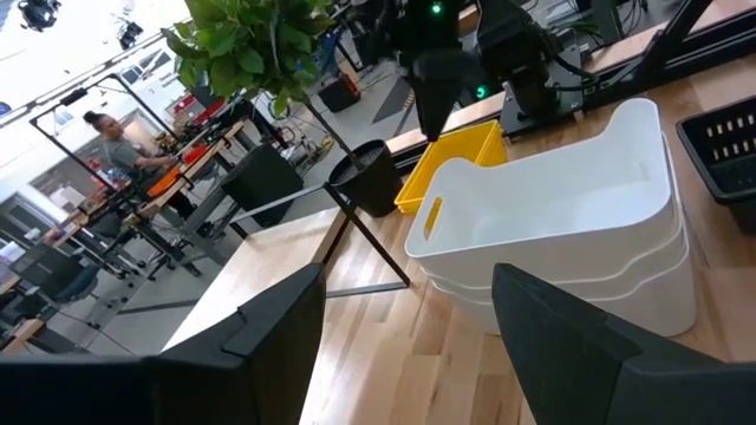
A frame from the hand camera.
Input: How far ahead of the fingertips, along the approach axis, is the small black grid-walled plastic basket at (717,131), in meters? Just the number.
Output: 0.251
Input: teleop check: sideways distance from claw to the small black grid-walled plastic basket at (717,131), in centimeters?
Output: right by 29.3
